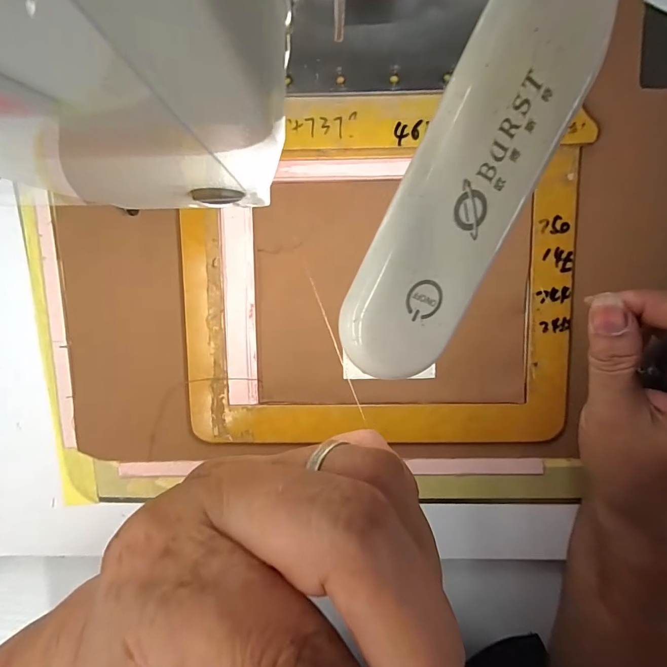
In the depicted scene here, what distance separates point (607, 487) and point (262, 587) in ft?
0.661

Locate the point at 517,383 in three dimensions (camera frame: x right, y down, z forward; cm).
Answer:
(11.6, 3.2, 24.4)

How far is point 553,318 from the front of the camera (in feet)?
0.783

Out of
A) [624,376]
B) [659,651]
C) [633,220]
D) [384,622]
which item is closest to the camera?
[384,622]

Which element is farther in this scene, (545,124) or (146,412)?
(146,412)

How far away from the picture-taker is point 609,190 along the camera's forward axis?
0.311 meters

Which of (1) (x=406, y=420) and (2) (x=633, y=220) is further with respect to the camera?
(2) (x=633, y=220)

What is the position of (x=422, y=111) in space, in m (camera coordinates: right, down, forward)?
(0.051, -0.127, 0.221)

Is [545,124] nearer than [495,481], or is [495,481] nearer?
[545,124]

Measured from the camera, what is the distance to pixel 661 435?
175mm

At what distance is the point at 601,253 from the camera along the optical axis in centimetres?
32.1

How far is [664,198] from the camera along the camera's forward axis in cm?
27.9

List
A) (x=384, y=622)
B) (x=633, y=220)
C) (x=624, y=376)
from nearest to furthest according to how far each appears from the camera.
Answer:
(x=384, y=622)
(x=624, y=376)
(x=633, y=220)

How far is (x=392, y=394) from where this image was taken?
0.828 ft

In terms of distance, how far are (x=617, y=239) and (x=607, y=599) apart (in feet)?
0.833

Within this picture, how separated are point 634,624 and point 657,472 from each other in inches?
4.00

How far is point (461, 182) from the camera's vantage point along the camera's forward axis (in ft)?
0.267

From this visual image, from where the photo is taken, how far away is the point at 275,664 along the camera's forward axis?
0.210ft

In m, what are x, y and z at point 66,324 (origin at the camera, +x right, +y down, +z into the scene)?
(-0.173, -0.006, 0.250)

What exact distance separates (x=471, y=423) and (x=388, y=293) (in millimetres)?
190

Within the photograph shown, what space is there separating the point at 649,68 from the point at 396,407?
28.6 cm

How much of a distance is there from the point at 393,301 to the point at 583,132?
213 mm

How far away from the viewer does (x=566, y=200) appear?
23.1cm
